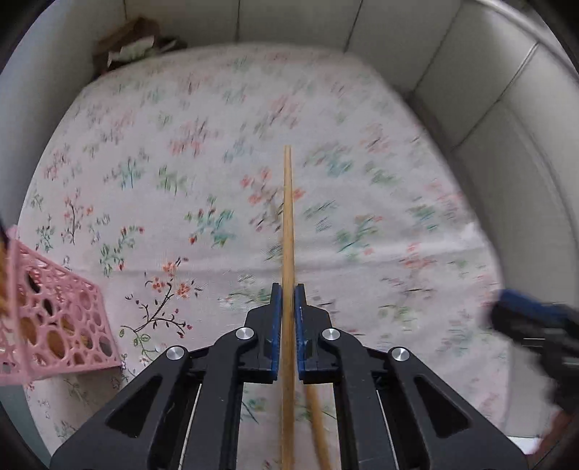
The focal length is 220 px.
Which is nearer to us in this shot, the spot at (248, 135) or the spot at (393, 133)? Of the two, the spot at (248, 135) and the spot at (393, 133), the one nearest the camera is the spot at (248, 135).
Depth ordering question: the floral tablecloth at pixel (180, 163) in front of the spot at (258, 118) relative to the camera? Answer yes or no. yes
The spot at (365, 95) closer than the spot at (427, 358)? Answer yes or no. no
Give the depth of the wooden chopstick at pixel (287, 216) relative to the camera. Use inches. The wooden chopstick at pixel (287, 216) is at a depth of 6.5 in.
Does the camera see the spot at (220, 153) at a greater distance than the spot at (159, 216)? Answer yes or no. yes
